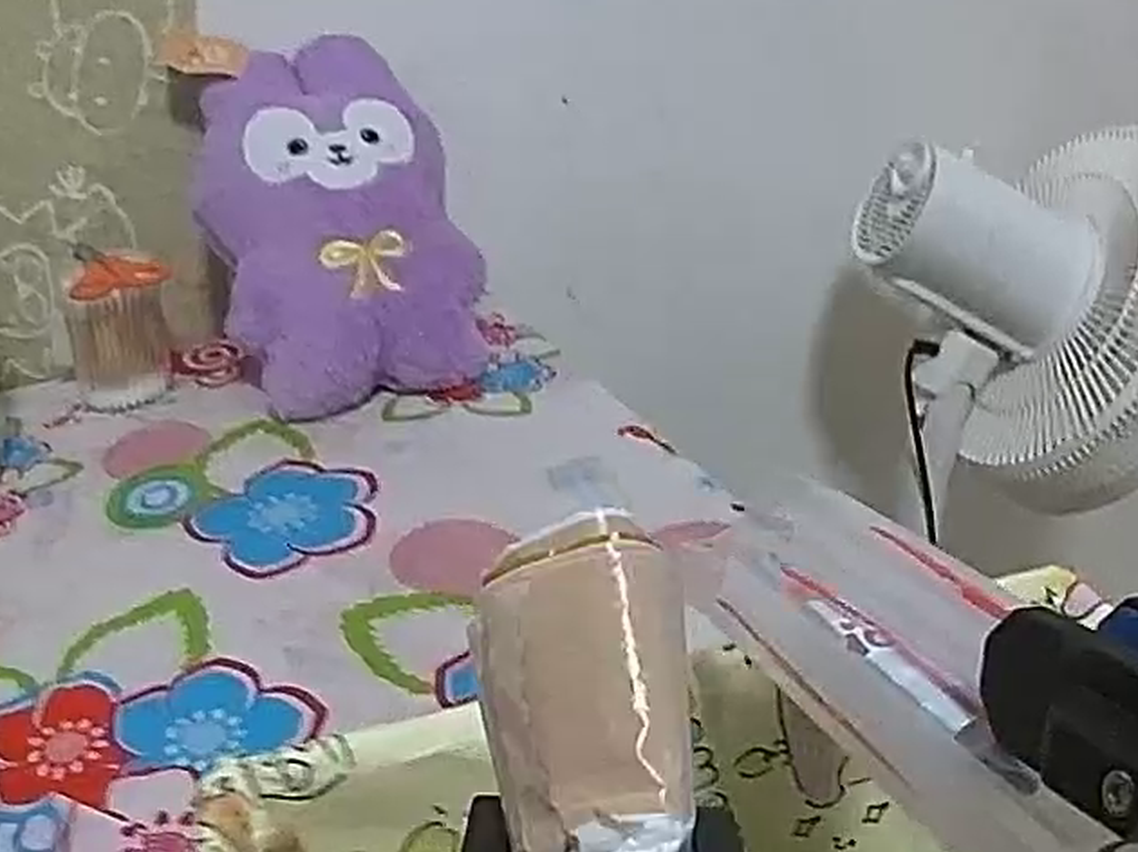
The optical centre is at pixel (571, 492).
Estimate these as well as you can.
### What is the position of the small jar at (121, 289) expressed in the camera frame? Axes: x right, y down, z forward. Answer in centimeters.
(-23.0, -12.7, 50.3)

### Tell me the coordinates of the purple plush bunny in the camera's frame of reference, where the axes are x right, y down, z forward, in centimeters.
(-13.6, -18.8, 53.1)

